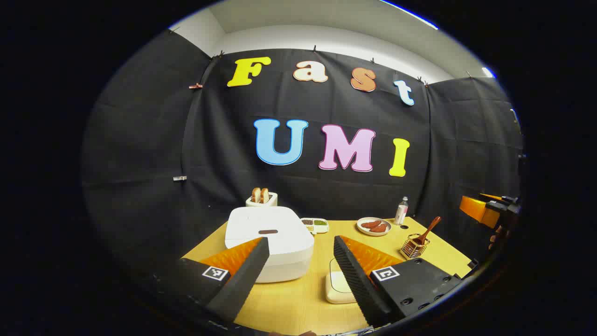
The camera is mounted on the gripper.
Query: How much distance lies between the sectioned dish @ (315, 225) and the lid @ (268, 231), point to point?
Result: From the sectioned dish @ (315, 225) to the lid @ (268, 231) it is 425 mm.
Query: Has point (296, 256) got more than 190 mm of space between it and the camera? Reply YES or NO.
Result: YES
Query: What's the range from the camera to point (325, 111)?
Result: Relative to the camera, point (325, 111) sits at a depth of 852 mm.
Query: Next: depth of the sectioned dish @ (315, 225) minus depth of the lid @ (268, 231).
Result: The offset in depth of the sectioned dish @ (315, 225) relative to the lid @ (268, 231) is 365 mm.
